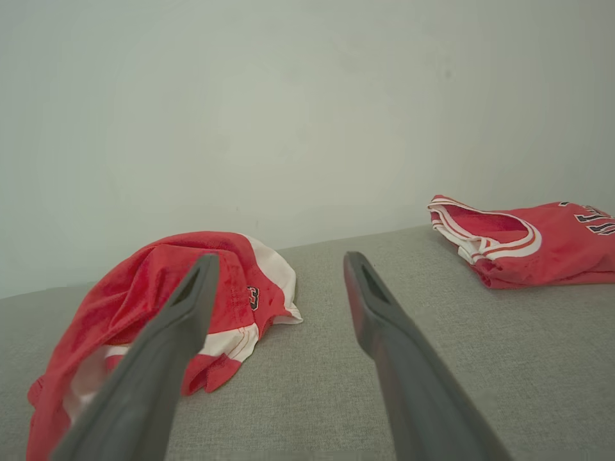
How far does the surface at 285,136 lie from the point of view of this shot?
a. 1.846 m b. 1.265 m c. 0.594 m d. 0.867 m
c
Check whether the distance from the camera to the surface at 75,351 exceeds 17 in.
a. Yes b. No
b
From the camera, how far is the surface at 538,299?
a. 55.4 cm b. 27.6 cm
b
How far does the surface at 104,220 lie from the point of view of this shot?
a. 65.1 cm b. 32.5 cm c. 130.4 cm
a
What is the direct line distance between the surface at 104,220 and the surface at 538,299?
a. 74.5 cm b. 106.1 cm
a
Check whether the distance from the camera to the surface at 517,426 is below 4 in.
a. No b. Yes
a
